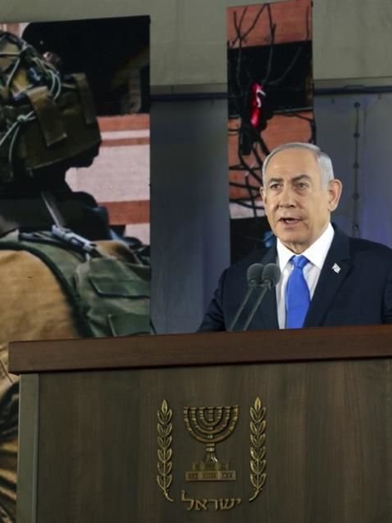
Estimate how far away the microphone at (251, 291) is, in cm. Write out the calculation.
Opposite edges: (254, 263), (233, 329)
Real size across the line of sight ~ 13.6 cm
Size in pixels = sqrt((254 - 233)**2 + (329 - 263)**2) = 69 px
Focal length ~ 2340 px
Depth = focal length * real size / size in pixels = 2340 * 13.6 / 69 = 461.2 cm
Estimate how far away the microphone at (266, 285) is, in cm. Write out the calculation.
Opposite edges: (271, 263), (248, 330)
Real size across the line of sight ~ 13.6 cm
Size in pixels = sqrt((271 - 248)**2 + (330 - 263)**2) = 71 px
Depth = focal length * real size / size in pixels = 2340 * 13.6 / 71 = 448.2 cm
